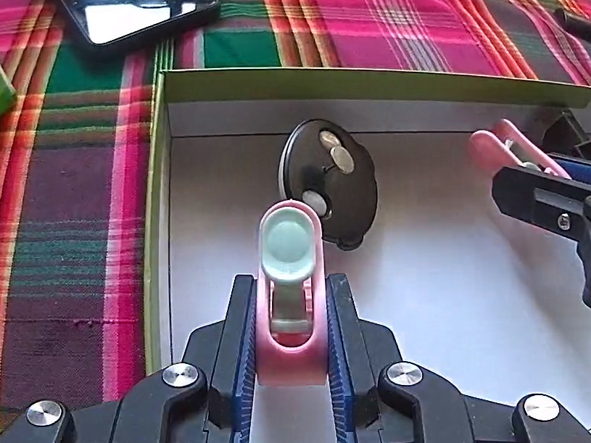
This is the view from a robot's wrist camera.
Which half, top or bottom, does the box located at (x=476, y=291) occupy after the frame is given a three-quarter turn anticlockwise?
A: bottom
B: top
A: bottom
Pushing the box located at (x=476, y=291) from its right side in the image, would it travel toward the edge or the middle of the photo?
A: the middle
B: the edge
A: the middle
